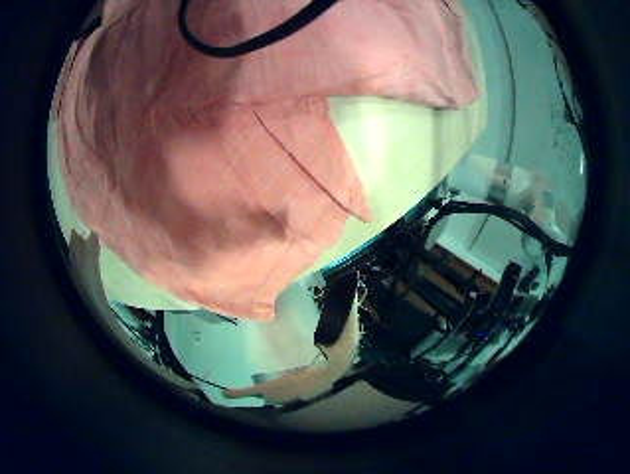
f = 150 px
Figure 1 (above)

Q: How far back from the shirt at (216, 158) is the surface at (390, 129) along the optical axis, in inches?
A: 1.0 inches
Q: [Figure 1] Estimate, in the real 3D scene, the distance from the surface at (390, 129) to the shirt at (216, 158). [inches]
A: 4.6 inches
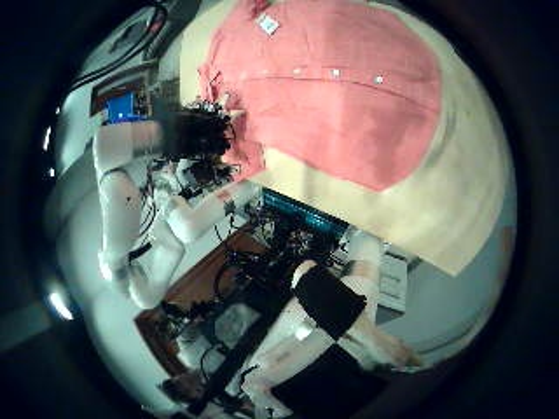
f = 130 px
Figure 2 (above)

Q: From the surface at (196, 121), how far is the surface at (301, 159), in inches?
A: 9.0 inches
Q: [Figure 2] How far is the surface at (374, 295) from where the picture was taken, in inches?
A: 6.6 inches
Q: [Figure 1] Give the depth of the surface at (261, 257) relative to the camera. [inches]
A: 4.4 inches
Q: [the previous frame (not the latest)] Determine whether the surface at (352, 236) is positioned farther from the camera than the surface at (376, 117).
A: yep
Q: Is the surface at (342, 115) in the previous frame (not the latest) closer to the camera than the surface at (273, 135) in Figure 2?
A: yep
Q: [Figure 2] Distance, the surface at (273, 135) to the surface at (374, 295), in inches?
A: 15.5 inches
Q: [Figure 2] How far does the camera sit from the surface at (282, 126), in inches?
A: 10.4 inches
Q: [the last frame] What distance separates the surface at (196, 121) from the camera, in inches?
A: 7.8 inches
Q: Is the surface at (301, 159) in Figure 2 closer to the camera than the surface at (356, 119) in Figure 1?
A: nope
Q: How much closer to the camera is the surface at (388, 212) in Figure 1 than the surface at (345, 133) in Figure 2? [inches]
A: 2.3 inches
